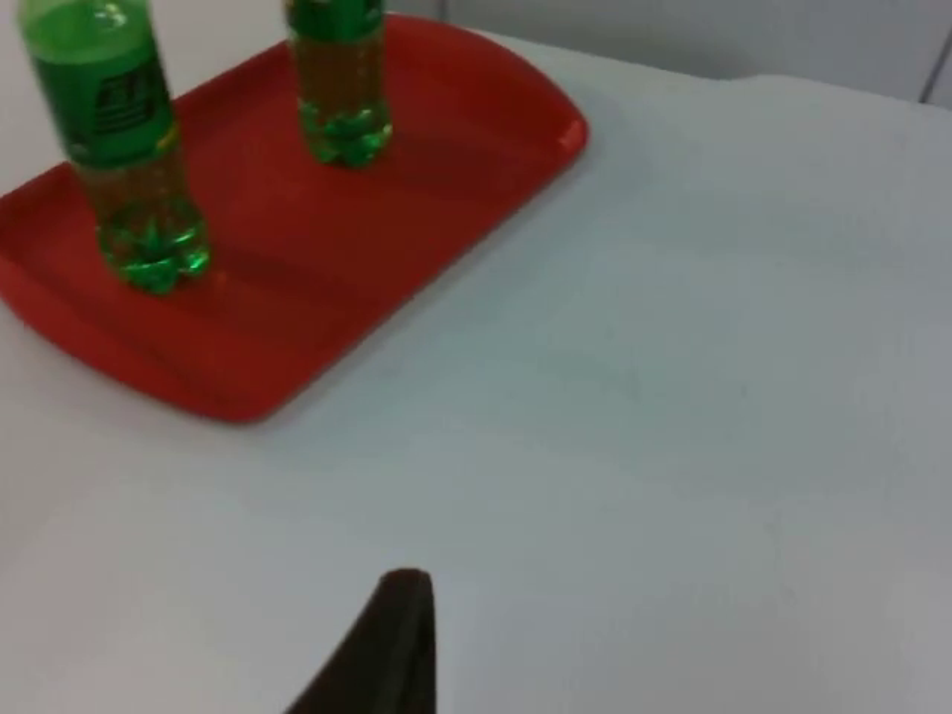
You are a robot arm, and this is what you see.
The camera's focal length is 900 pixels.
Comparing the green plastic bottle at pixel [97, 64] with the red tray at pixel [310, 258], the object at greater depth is the red tray.
